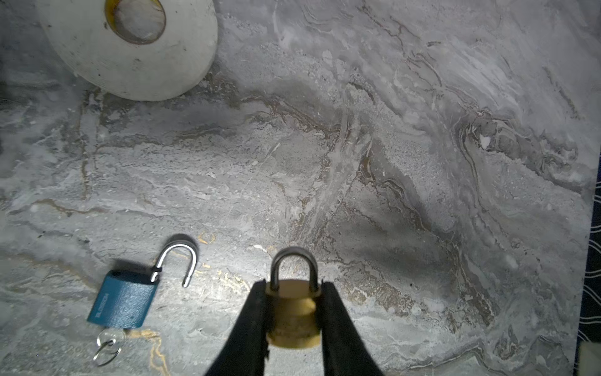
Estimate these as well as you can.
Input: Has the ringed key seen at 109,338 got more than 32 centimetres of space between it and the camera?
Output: No.
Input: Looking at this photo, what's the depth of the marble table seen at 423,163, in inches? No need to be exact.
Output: ~10 inches.
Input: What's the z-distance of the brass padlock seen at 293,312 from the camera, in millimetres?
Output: ~73 millimetres.
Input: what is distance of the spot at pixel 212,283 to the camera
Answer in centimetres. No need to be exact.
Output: ~20 centimetres.
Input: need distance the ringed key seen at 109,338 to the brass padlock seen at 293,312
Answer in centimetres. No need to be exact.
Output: ~20 centimetres.
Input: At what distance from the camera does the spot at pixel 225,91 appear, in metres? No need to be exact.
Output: ~0.19 metres.
